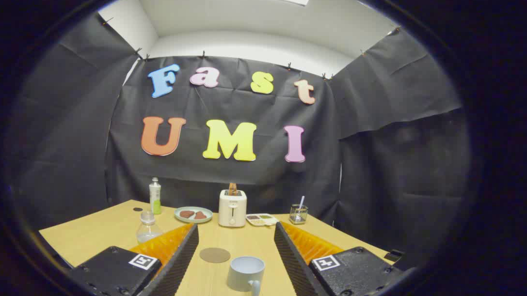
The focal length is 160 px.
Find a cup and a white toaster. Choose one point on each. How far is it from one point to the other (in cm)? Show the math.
Cup: pixel (246, 273), depth ≈ 21.6 cm
White toaster: pixel (232, 203), depth ≈ 65.8 cm
Gap in the image plane ≈ 5.1 cm
Depth gap = 65.8 - 21.6 = 44.2 cm
Straight-line distance = sqrt(gap in the image plane^2 + depth gap^2) = sqrt(5.1^2 + 44.2^2) = 44.5 cm
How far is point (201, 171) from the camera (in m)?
0.969
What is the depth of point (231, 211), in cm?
65.4
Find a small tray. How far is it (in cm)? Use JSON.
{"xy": [263, 219], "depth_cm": 74.1}
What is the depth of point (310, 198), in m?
1.033
